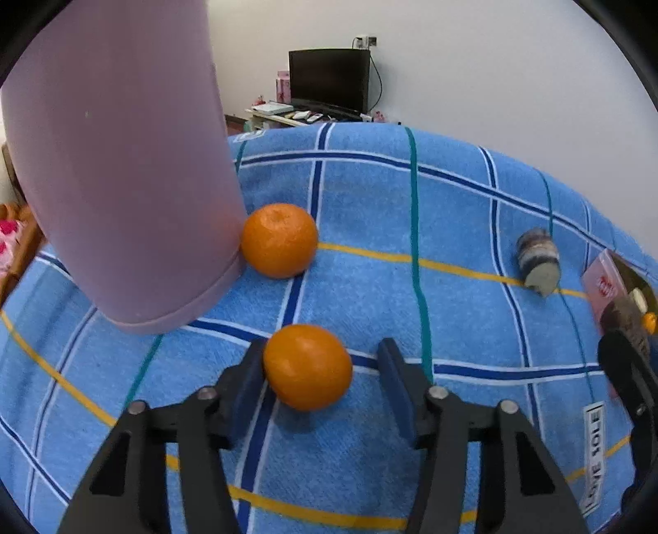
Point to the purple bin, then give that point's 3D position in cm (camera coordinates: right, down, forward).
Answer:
(123, 164), at (-7.7, -4.6, 6.7)

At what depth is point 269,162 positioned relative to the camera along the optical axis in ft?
0.644

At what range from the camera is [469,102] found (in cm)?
85.8

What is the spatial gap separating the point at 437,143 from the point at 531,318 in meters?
0.165

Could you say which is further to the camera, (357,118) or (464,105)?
(357,118)

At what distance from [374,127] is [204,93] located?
0.154 meters

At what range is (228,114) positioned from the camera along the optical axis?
2.897 metres

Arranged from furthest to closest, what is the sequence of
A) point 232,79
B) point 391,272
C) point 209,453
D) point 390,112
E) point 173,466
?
point 232,79 → point 390,112 → point 391,272 → point 173,466 → point 209,453

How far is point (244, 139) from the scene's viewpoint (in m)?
0.209

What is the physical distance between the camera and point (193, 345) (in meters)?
0.125

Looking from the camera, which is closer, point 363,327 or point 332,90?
point 363,327

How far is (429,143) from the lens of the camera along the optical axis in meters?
0.181

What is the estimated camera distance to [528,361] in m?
0.115

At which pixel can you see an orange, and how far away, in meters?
(306,367), 0.092 meters

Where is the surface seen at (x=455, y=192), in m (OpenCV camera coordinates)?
(0.109, -0.072, 0.174)

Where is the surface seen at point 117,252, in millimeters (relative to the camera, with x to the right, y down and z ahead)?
(-93, -13, 87)

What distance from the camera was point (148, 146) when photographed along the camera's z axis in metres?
0.071

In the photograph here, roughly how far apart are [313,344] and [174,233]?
8.1 centimetres

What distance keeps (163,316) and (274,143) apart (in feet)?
0.555
